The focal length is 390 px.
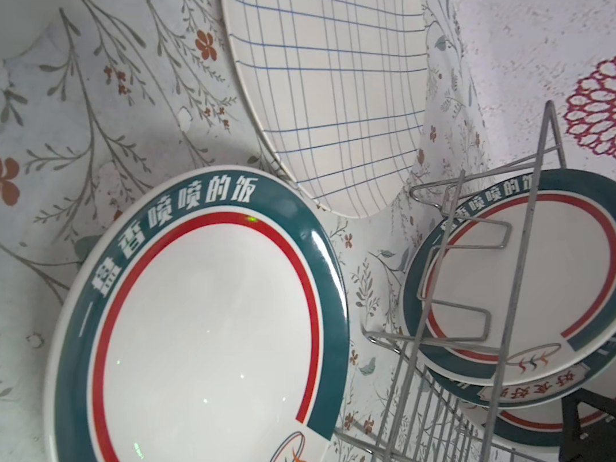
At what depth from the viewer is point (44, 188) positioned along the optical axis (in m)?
0.148

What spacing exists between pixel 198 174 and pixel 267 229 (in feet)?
0.210

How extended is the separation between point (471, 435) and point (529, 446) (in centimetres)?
22.0

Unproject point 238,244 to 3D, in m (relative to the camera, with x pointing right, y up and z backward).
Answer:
(-0.042, -0.008, -0.218)

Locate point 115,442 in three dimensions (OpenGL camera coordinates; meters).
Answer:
(-0.087, -0.089, -0.156)

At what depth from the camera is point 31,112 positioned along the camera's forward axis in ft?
0.478

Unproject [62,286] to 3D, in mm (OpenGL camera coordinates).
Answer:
(-105, -22, -151)

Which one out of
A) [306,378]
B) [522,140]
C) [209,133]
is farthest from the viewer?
[522,140]

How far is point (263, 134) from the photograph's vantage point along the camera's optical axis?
23.1cm

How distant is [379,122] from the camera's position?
0.352m

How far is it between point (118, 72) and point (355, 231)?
0.211 metres

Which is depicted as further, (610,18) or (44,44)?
(610,18)

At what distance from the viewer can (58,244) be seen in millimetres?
151

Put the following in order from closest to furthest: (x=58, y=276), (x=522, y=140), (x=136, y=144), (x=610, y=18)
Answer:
(x=58, y=276)
(x=136, y=144)
(x=610, y=18)
(x=522, y=140)

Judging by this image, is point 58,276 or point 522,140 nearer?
point 58,276

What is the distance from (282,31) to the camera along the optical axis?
25.7 cm

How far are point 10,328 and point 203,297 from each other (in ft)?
0.292

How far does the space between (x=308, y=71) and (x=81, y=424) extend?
238mm

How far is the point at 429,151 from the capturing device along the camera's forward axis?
1.464 feet

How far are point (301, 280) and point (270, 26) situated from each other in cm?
14.8

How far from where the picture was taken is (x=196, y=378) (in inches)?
7.80

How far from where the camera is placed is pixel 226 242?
0.211m
